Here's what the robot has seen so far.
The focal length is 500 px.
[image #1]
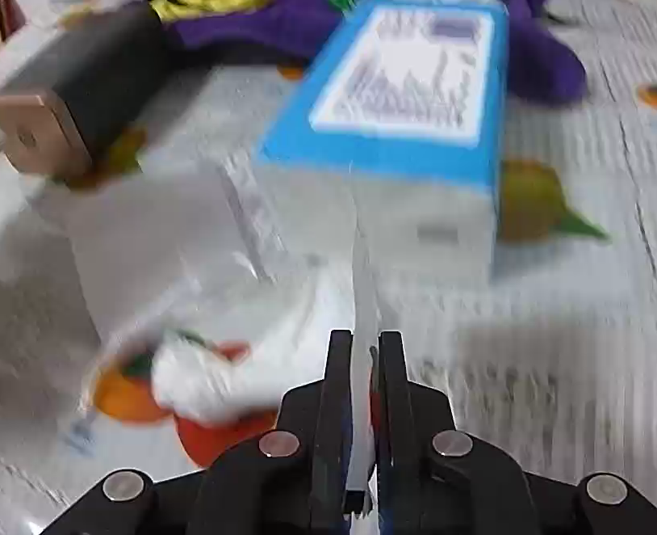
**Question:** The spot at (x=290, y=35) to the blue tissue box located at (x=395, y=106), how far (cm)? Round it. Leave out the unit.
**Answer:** 15

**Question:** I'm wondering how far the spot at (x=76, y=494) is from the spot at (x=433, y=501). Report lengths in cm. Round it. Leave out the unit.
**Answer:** 16

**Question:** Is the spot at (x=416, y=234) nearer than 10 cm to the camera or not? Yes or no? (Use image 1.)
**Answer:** No

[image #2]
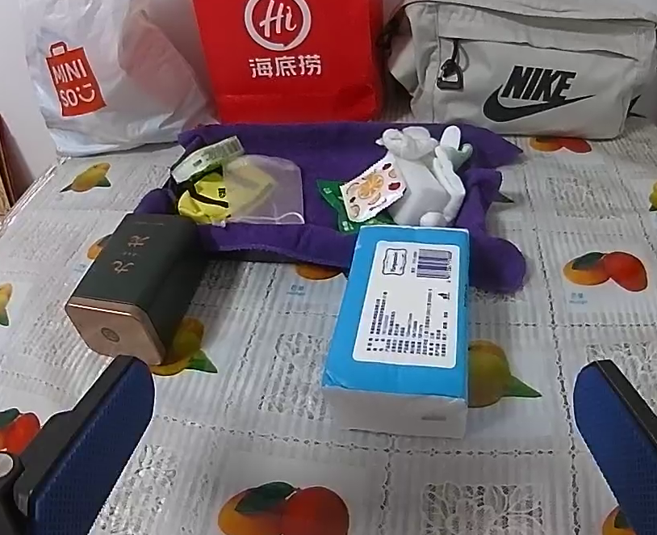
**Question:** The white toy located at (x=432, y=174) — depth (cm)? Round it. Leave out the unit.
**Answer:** 47

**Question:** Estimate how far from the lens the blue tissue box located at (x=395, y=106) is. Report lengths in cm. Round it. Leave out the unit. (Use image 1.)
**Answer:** 18

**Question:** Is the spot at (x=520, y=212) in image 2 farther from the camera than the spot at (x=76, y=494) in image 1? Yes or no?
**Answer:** Yes

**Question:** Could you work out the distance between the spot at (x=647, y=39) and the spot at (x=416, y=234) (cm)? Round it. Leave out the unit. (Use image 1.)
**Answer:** 31

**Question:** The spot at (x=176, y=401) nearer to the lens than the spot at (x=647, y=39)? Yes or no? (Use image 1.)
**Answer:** Yes

